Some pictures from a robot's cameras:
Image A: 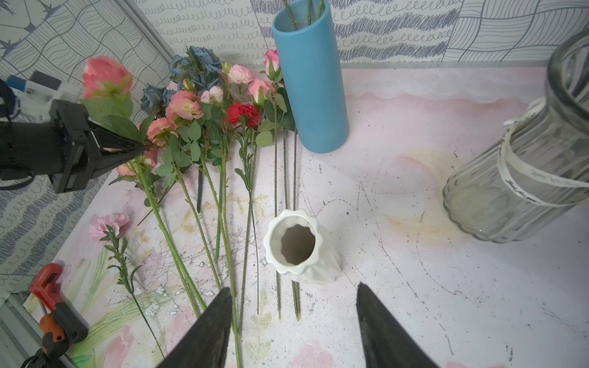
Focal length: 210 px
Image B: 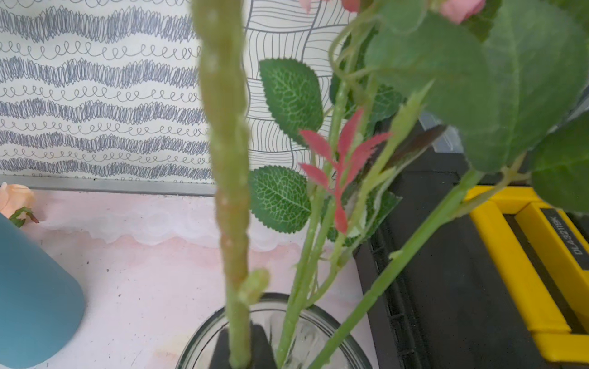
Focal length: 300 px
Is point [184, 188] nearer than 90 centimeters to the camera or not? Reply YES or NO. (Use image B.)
YES
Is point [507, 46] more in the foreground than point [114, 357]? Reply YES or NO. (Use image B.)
YES
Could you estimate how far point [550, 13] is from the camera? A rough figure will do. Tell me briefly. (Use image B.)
About 9 centimeters.
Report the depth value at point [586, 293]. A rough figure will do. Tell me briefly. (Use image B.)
It's roughly 24 centimeters from the lens.
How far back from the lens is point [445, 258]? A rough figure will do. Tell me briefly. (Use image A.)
28 centimeters from the camera.
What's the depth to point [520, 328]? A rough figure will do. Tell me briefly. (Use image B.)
About 22 centimeters.
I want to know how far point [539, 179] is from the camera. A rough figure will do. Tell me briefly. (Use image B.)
Somewhere near 12 centimeters.
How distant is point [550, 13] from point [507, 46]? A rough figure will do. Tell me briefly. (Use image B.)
Close to 1 centimeter.
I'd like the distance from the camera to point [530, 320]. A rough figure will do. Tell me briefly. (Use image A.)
It's roughly 24 centimeters from the lens.
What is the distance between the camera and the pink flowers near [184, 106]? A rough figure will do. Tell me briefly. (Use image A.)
45 centimeters.
